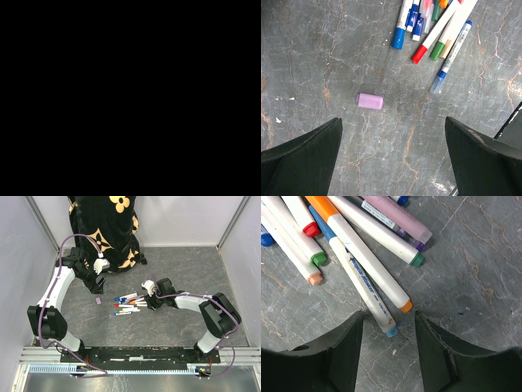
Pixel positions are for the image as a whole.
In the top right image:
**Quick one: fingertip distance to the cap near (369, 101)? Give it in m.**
About 0.150 m

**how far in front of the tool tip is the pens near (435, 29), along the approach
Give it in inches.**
About 7.5 in

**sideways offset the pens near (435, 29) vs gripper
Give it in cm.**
Right 7.0 cm

